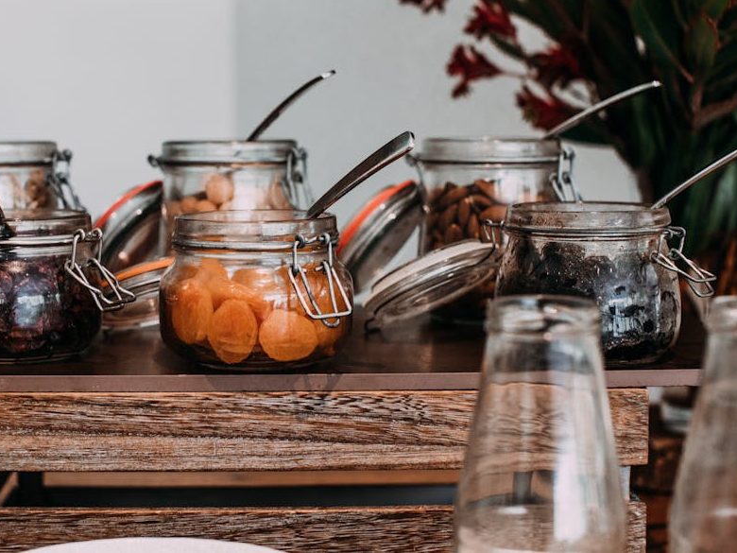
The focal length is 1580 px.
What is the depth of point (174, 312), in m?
0.863
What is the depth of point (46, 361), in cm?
90.1
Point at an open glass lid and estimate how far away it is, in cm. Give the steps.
Pixel: (432, 281)
Opposite edges: (368, 310), (496, 250)
Size in the image = sqrt((496 - 368)^2 + (310 - 250)^2) = 141 px
True size: about 8.4 cm
Depth = focal length * true size / size in the image = 1580 * 8.4 / 141 = 94.1 cm
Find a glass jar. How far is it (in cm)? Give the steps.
Pixel: (605, 267)
Opposite edges: (504, 221), (709, 295)
Size in the image = sqrt((709 - 504)^2 + (295 - 221)^2) = 218 px
True size: about 11.9 cm
Depth = focal length * true size / size in the image = 1580 * 11.9 / 218 = 86.2 cm
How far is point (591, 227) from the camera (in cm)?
85.2
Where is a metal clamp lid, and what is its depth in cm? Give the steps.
Pixel: (330, 283)
Opposite edges: (300, 235), (333, 326)
Size in the image = sqrt((333 - 300)^2 + (326 - 235)^2) = 97 px
True size: about 5.2 cm
Depth = focal length * true size / size in the image = 1580 * 5.2 / 97 = 84.7 cm
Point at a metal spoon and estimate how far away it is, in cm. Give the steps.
Pixel: (599, 109)
Opposite edges: (544, 135), (656, 80)
Size in the image = sqrt((656 - 544)^2 + (135 - 80)^2) = 125 px
True size: about 7.8 cm
Depth = focal length * true size / size in the image = 1580 * 7.8 / 125 = 98.6 cm
